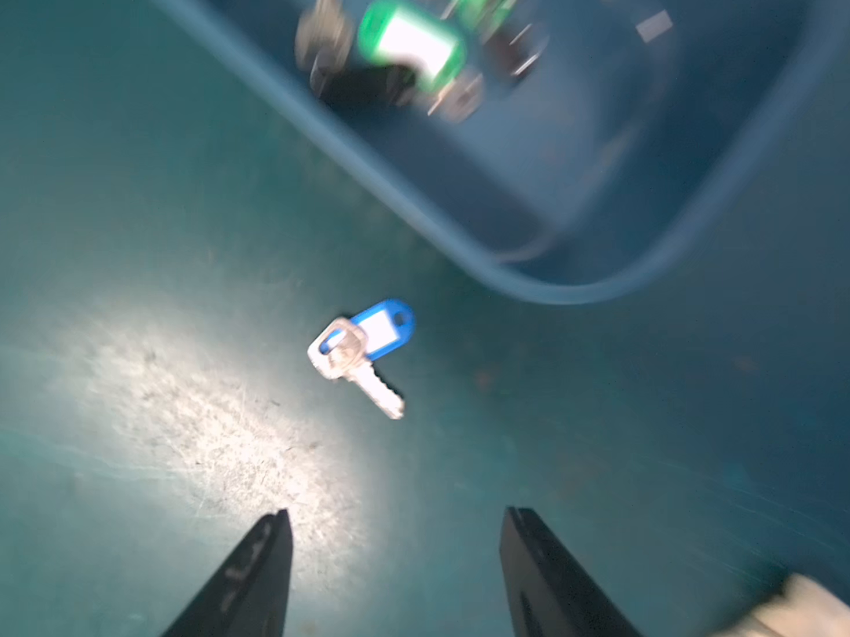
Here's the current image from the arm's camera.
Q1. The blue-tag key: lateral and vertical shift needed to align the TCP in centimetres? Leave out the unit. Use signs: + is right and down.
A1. (-0.7, -0.3)

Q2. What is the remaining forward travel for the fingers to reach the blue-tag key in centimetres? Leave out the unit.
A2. 11.3

